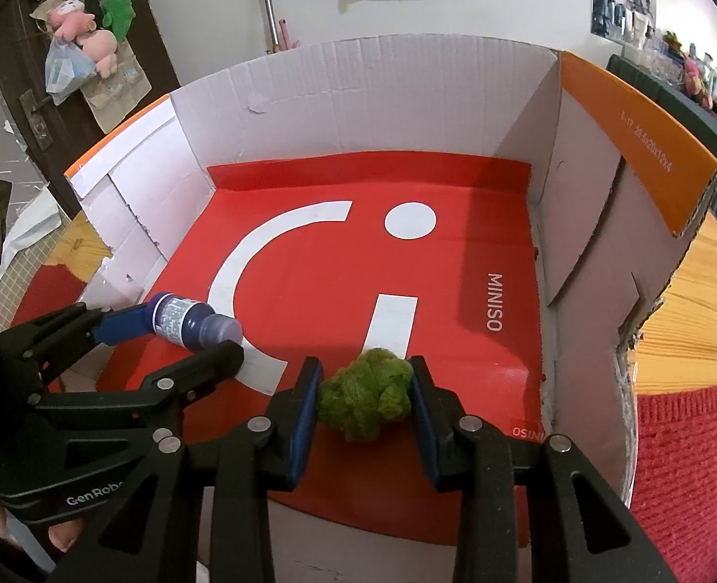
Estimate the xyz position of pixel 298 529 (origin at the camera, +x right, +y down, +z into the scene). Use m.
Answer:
(-0.024, 0.096, 0.093)

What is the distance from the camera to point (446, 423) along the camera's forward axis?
7.5 cm

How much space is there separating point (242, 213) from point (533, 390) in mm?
226

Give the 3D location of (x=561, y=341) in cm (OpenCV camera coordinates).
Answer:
(9.6, 2.4, 11.9)

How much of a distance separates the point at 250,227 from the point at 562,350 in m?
0.21

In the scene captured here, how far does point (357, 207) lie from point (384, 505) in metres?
0.17

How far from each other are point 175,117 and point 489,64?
0.23 meters

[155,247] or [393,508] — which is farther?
[155,247]

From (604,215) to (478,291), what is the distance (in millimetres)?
76

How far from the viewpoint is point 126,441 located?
0.06 metres

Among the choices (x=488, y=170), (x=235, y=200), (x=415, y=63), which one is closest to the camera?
(x=415, y=63)

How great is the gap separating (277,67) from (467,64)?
0.390 feet

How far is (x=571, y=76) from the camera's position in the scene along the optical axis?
9.2 centimetres

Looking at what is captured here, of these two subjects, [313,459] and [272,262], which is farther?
[272,262]

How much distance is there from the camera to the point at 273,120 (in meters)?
0.19

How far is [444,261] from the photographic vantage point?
162mm

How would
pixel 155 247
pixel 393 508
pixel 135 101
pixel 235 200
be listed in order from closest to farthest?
pixel 393 508 → pixel 155 247 → pixel 235 200 → pixel 135 101

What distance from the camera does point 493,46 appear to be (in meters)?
0.11

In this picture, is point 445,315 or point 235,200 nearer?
point 445,315

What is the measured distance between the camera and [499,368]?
120 mm

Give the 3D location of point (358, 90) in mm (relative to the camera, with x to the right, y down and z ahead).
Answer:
(0, -124, 158)

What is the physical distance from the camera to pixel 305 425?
0.08 meters

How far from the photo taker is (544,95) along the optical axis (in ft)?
0.39
